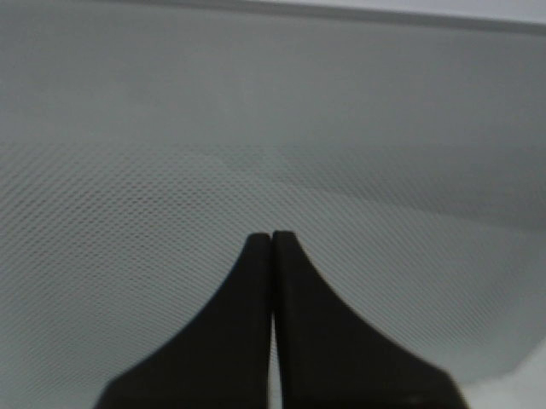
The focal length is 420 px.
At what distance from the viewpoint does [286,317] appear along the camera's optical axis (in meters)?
0.08

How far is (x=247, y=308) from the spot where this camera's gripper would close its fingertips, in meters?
0.04

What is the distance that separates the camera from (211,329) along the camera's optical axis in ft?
0.24

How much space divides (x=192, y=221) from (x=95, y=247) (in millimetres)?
50

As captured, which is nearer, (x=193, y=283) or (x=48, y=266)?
(x=48, y=266)

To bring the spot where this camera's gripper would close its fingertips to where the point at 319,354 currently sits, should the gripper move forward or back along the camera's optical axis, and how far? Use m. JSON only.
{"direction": "back", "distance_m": 0.057}

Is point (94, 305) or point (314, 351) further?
point (94, 305)

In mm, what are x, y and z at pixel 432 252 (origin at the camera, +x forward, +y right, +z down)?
(285, 109, 45)

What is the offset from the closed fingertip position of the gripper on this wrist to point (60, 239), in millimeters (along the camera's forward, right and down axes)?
(86, -102, -5)

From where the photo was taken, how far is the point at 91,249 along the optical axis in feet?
0.71

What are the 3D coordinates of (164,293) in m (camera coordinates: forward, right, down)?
(0.252, -0.064, 0.064)

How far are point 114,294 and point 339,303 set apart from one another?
0.635 feet

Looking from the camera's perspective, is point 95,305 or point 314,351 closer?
point 314,351

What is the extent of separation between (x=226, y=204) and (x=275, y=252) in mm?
128

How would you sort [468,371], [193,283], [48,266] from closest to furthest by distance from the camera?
[48,266]
[193,283]
[468,371]

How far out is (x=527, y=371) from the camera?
338 mm

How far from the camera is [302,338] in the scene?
69mm

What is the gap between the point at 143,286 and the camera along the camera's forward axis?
24.6 cm

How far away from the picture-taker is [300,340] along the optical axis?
68 millimetres

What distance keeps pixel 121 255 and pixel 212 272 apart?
0.175ft

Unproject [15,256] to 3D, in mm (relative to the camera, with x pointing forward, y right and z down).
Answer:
(203, -122, 34)

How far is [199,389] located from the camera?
0.05m

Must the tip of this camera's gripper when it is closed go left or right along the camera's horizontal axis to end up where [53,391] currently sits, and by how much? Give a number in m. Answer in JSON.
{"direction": "left", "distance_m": 0.135}

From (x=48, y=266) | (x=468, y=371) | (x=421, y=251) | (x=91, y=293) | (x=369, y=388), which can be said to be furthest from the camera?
(x=468, y=371)

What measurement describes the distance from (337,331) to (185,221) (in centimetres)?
16.9

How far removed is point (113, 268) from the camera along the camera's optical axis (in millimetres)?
229

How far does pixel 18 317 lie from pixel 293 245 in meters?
0.18
